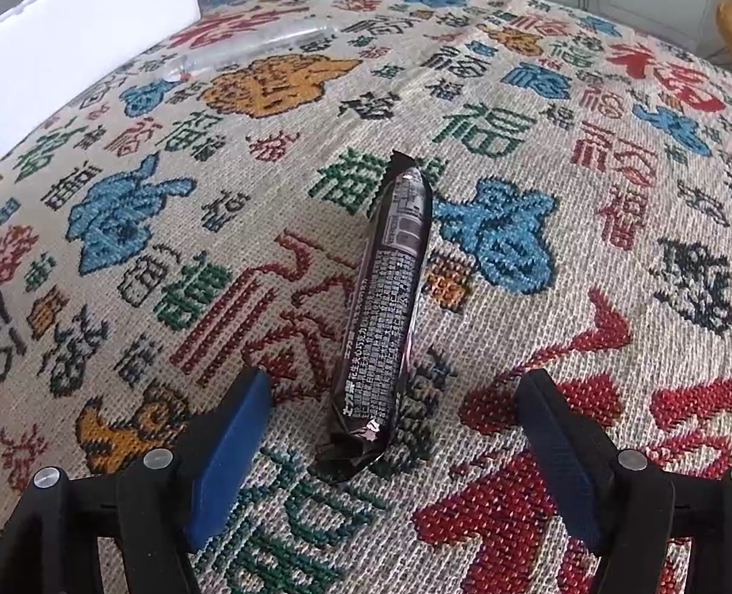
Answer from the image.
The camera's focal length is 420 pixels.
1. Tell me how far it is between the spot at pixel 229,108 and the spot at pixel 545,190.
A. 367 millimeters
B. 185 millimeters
B
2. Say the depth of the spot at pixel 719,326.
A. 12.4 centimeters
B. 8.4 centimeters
A
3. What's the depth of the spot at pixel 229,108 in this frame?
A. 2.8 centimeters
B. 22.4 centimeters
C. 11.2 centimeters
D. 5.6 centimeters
B
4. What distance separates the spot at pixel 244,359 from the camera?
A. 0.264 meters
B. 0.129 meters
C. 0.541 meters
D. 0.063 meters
B
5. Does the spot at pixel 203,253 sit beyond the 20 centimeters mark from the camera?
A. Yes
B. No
B
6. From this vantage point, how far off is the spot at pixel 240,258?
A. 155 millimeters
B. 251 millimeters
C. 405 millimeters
A
